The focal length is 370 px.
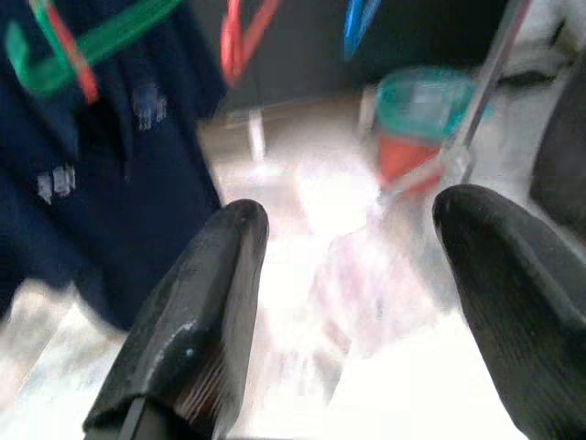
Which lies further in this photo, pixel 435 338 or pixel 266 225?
pixel 435 338

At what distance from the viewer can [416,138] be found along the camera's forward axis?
0.90m

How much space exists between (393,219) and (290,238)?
0.30 m

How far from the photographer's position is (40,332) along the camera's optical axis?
0.86 metres

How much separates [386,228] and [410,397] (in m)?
0.45

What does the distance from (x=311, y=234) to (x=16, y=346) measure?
75.3cm

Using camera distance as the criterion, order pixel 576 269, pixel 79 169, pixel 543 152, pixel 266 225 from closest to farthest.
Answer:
pixel 576 269 → pixel 266 225 → pixel 79 169 → pixel 543 152

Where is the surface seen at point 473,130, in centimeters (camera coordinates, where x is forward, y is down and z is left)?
(66.0, -15.4, -32.6)

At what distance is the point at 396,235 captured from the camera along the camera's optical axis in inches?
40.54

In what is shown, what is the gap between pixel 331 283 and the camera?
927 mm

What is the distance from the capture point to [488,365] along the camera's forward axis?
75mm

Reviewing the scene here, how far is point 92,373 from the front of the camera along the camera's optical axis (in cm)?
79.3

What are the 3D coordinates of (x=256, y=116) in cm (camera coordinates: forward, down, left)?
(101.4, -27.3, 9.8)

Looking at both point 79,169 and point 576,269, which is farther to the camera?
point 79,169

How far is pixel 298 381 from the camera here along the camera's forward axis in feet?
2.53

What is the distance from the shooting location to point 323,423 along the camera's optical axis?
71.7 centimetres

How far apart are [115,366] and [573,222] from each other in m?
1.06

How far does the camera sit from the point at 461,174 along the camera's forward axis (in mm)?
708

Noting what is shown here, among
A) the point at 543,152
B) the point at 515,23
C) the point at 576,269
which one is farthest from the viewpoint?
the point at 543,152

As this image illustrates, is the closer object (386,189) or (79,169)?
(79,169)

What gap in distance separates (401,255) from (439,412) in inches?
15.07

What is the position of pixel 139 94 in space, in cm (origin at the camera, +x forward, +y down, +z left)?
(41.7, -13.8, 17.4)

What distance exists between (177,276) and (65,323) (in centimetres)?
98.8
